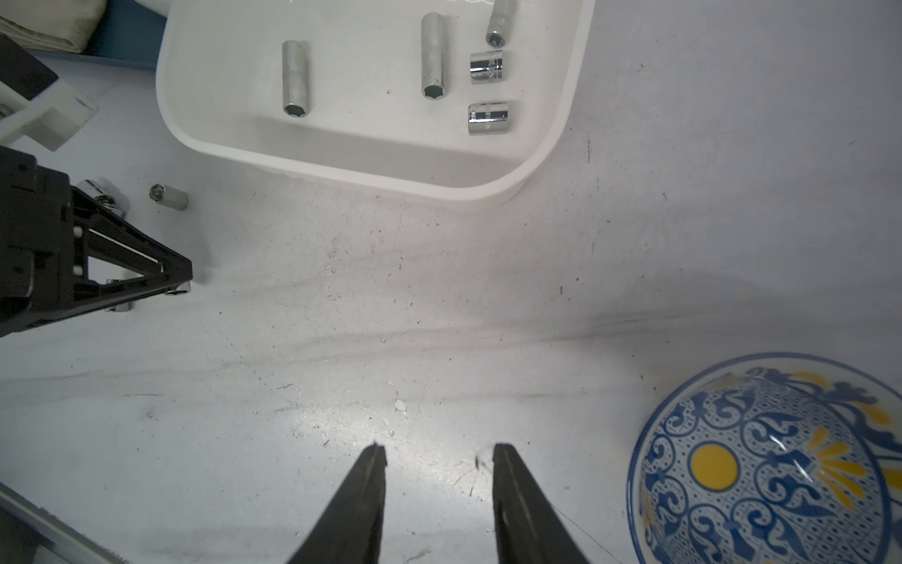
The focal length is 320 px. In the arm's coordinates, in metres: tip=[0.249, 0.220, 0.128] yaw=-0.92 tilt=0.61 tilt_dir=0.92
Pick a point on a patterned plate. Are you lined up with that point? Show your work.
Patterned plate: pixel (762, 464)
Where the gripper would land if lowered straight down: (474, 388)
Gap right in the image ≈ 0.152 m
Gap up in the image ≈ -0.028 m
Image right, in the arm's axes = (cos(yaw), sin(yaw)) = (cos(-0.92), sin(-0.92)) = (0.606, -0.796)
Image up, in the arm's axes = (-sin(yaw), cos(yaw)) = (0.796, 0.606)
Move = gap right × image right + gap up × image up = 0.152 × (0.606, -0.796) + (-0.028) × (0.796, 0.606) = (0.070, -0.138) m
Goal = tip + move = (0.249, 0.220) + (0.070, -0.138) = (0.319, 0.082) m
Distance to move = √(0.070² + (-0.138)²) = 0.155 m
Lined up (within 0.02 m)? 0.155 ≥ 0.02, so no
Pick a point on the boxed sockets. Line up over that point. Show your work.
Boxed sockets: pixel (295, 77)
Where the gripper would land if lowered straight down: (474, 388)
Gap right in the image ≈ -0.131 m
Gap up in the image ≈ 0.211 m
Image right, in the arm's axes = (cos(yaw), sin(yaw)) = (cos(-0.92), sin(-0.92)) = (0.606, -0.796)
Image up, in the arm's axes = (-sin(yaw), cos(yaw)) = (0.796, 0.606)
Move = gap right × image right + gap up × image up = -0.131 × (0.606, -0.796) + 0.211 × (0.796, 0.606) = (0.089, 0.232) m
Goal = tip + move = (0.249, 0.220) + (0.089, 0.232) = (0.338, 0.452) m
Distance to move = √(0.089² + 0.232²) = 0.248 m
Already lined up (within 0.02 m)? 0.248 ≥ 0.02, so no
